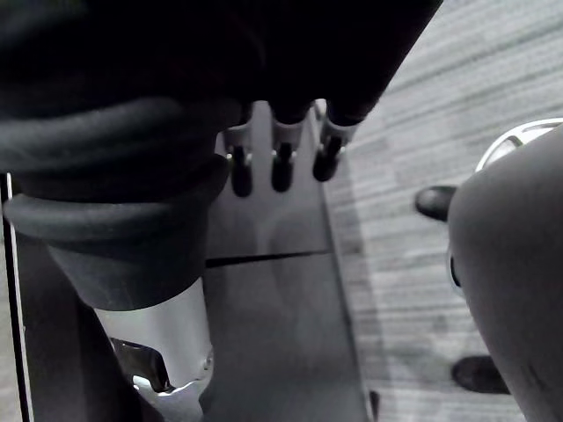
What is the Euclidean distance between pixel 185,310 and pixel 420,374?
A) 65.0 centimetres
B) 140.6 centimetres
A
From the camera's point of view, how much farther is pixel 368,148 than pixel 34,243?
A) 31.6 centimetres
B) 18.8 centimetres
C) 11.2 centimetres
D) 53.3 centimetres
D
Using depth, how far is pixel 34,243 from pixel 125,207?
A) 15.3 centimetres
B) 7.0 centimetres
B
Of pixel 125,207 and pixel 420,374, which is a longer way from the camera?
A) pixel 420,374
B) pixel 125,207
A
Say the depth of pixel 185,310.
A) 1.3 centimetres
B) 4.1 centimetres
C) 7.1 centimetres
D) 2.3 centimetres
C
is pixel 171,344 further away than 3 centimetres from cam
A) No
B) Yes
B
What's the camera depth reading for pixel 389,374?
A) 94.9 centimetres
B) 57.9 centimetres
B
